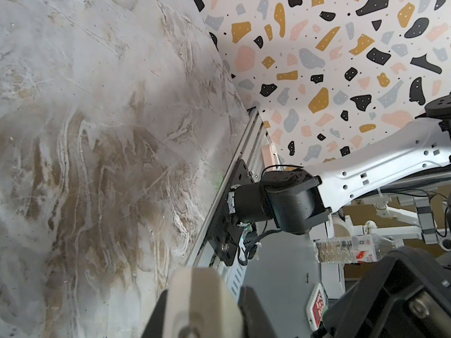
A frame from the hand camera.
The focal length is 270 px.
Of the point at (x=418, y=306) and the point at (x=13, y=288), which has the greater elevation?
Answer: The point at (x=418, y=306)
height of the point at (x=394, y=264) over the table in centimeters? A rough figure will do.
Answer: 24 centimetres
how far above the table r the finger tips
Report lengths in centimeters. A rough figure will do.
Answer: 18 centimetres
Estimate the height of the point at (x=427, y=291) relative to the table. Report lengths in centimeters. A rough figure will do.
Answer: 25 centimetres
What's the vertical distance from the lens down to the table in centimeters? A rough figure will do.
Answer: 25 centimetres
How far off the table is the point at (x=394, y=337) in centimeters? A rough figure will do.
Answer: 23 centimetres
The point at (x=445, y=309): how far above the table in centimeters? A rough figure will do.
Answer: 25 centimetres
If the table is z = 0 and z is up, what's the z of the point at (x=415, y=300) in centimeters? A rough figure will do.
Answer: 24 centimetres
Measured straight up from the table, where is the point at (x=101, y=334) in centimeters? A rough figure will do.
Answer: 0 centimetres
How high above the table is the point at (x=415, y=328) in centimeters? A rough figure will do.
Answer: 24 centimetres
